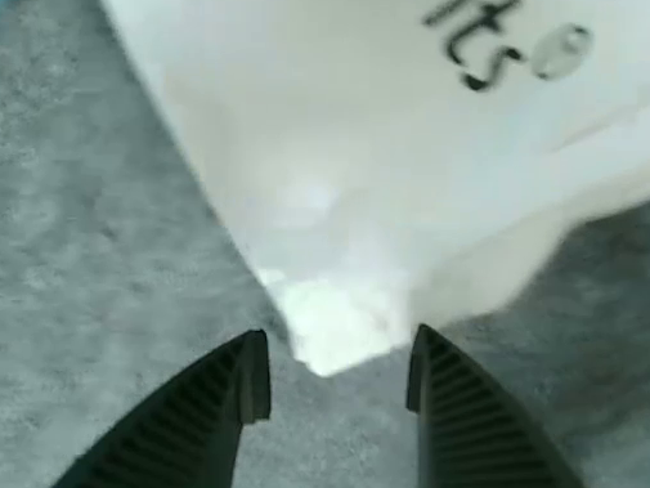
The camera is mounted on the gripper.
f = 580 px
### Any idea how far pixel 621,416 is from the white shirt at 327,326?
104 millimetres.

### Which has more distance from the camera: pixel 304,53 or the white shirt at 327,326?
The white shirt at 327,326.

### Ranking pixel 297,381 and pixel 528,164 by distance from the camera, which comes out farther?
Pixel 297,381.

